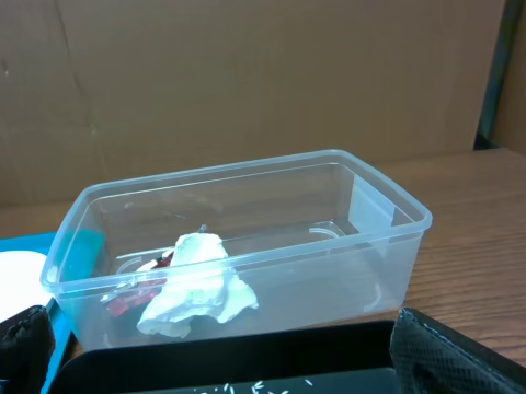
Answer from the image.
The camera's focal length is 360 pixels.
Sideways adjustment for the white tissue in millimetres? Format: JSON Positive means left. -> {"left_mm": 11}
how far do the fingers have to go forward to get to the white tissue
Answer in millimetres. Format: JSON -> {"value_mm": 155}
